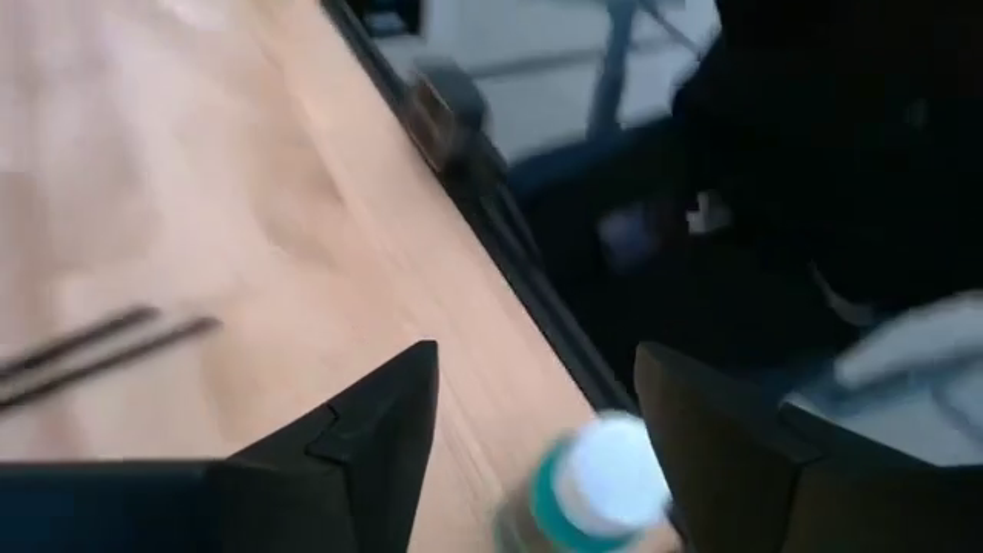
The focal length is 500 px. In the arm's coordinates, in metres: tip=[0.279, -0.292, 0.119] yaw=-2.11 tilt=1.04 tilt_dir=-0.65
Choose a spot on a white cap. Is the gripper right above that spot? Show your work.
White cap: pixel (592, 490)
Spot straight below the gripper: (464, 516)
Error right in the image ≈ 0.021 m
Error up in the image ≈ -0.017 m (as if seen from straight overhead; perspective puts the point's pixel above the landing spot)
Image right, in the arm's axes = (cos(yaw), sin(yaw)) = (cos(-2.11), sin(-2.11)) = (-0.513, -0.858)
Image up, in the arm's axes = (-sin(yaw), cos(yaw)) = (0.858, -0.513)
Move = error right × image right + error up × image up = 0.021 × (-0.513, -0.858) + (-0.017) × (0.858, -0.513) = (-0.025, -0.009) m
Target = tip + move = (0.279, -0.292) + (-0.025, -0.009) = (0.254, -0.301) m
Distance to move = √((-0.025)² + (-0.009)²) = 0.027 m
Lined up (within 0.02 m)? 0.027 ≥ 0.02, so no
